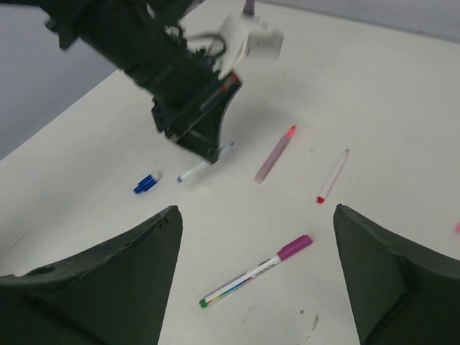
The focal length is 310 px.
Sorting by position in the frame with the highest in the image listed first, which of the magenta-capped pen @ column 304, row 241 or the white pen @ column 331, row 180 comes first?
the white pen

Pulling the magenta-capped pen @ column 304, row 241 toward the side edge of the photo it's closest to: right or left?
right

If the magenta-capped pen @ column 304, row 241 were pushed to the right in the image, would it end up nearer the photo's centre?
no

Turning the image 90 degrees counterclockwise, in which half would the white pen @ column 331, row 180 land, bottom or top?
top

